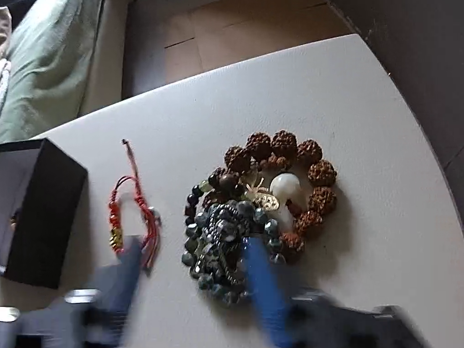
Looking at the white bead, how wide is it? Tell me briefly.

It's about 0.7 in across.

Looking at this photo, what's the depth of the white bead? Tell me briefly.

Looks like 6.4 in.

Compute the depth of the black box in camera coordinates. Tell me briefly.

That's 10.1 in.

